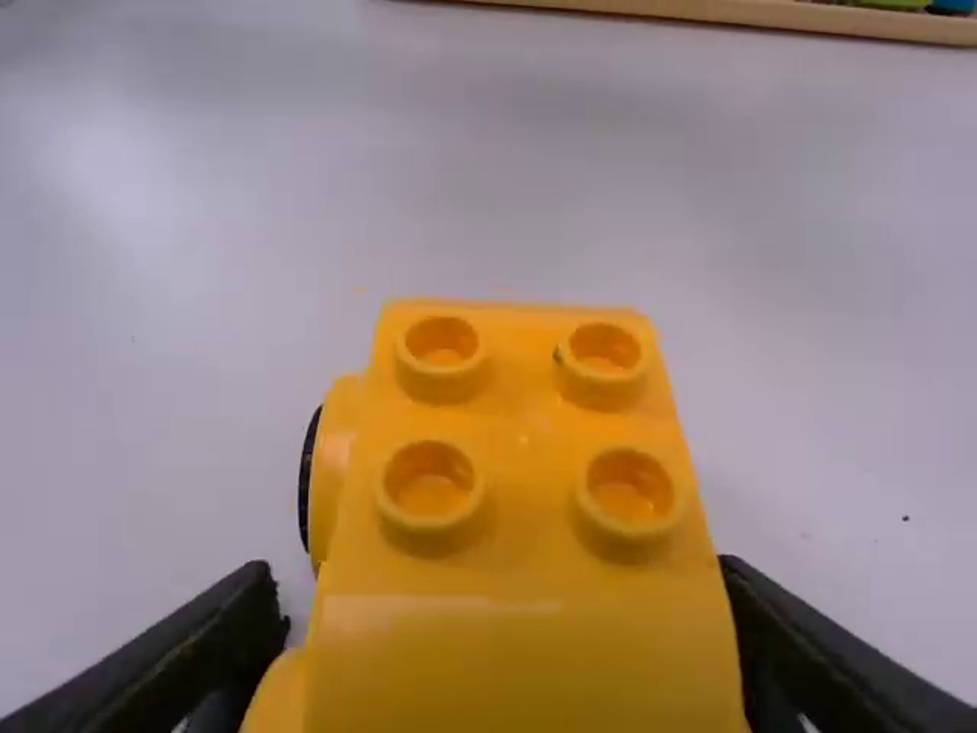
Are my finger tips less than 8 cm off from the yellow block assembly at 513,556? Yes
